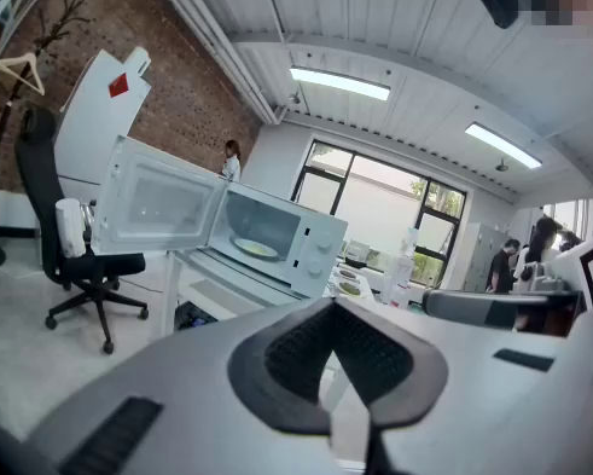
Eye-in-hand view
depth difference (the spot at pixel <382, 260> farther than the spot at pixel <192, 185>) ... 262 cm
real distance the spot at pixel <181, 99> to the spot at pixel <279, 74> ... 139 cm
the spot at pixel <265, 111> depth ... 268 cm
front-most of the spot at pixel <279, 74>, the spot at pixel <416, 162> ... the spot at pixel <279, 74>
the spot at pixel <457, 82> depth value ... 88 cm
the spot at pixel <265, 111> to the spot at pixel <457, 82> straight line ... 282 cm
